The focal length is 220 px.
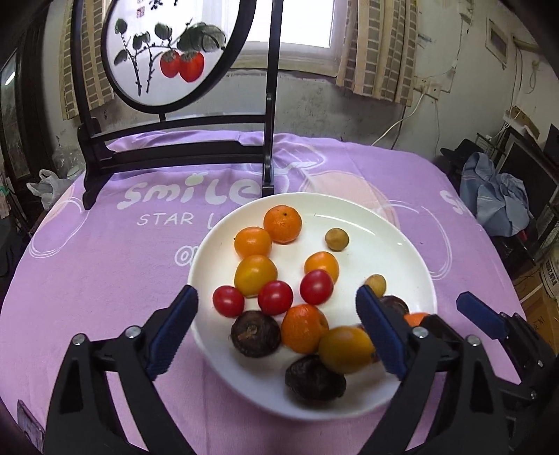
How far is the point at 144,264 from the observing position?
0.22 meters

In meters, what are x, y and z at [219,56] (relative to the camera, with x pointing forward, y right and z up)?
(0.187, -0.067, 0.206)

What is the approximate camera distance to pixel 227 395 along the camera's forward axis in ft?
0.46

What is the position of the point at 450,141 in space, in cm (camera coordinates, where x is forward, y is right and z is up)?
(86.3, 101.2, 51.8)

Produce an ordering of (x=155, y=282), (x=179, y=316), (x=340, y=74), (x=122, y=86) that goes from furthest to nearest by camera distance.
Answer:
(x=340, y=74)
(x=122, y=86)
(x=155, y=282)
(x=179, y=316)

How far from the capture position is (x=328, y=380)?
12.8 cm

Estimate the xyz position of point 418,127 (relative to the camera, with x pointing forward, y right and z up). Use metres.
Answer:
(0.843, 0.738, 0.535)

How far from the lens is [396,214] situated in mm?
298

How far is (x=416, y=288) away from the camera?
0.659 feet

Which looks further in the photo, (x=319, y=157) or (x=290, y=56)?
(x=290, y=56)

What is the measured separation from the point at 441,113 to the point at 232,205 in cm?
121.3

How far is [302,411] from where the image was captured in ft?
0.37

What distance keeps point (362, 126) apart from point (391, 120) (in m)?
0.16

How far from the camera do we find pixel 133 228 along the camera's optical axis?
0.827 feet

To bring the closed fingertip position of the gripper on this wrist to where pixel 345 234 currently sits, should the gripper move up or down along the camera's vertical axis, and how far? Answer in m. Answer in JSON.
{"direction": "up", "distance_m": 0.030}

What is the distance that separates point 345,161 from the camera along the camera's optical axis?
0.38 m

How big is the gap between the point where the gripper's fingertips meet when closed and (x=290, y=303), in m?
0.05

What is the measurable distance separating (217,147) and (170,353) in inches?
12.45

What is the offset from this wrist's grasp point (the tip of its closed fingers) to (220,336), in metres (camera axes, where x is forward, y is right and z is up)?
(0.032, -0.047, -0.055)

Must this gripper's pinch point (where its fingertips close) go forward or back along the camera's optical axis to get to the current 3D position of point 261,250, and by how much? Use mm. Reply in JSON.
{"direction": "forward", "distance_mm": 84}

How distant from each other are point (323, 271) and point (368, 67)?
2.370 feet

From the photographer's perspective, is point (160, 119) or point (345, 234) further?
point (160, 119)

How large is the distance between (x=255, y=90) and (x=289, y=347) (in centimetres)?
92.9

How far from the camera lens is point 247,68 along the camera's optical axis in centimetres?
69.7

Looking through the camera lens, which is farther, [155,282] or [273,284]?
[155,282]

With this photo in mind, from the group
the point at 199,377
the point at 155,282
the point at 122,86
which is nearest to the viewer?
the point at 199,377

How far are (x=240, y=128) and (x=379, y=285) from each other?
0.91 m
